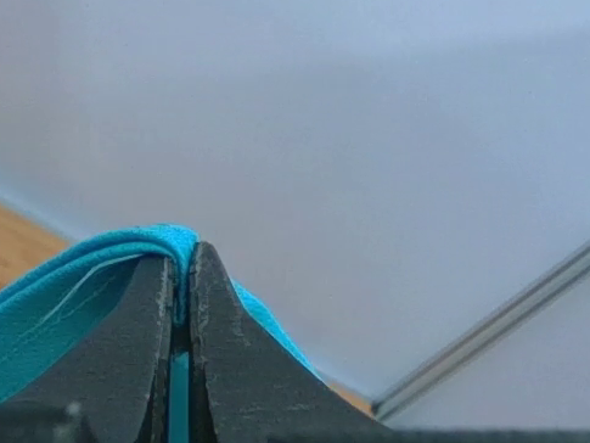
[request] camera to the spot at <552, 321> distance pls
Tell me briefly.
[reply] 1236 mm from the camera.
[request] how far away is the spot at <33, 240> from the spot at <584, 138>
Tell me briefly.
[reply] About 724 mm, straight-line.
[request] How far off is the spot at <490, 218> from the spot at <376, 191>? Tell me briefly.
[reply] Approximately 175 mm.
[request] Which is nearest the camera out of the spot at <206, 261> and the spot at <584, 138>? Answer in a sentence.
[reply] The spot at <206, 261> is closer.
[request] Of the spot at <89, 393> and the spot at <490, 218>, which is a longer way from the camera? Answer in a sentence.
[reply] The more distant is the spot at <490, 218>.
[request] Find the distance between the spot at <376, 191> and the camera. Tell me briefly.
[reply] Estimated at 1088 mm.
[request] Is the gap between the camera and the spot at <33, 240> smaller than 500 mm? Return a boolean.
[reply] false
